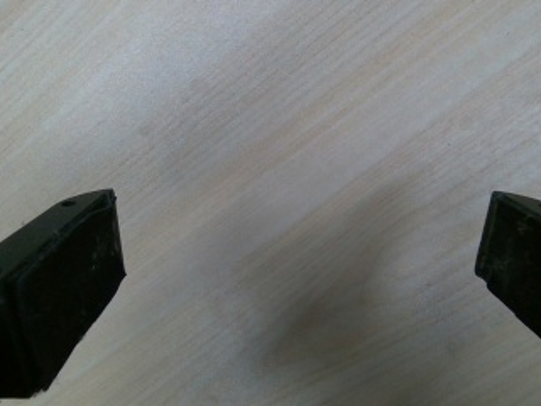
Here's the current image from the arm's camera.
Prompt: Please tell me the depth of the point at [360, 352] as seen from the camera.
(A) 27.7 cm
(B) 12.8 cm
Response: B

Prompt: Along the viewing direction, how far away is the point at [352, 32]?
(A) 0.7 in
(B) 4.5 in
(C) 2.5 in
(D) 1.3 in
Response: B

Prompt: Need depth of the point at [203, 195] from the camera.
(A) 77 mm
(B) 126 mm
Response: B

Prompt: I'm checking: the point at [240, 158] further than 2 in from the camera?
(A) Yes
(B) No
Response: A

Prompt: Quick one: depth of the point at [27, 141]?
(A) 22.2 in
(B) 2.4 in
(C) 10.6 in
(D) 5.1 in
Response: D

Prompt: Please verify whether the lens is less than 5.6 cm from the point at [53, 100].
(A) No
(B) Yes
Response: A

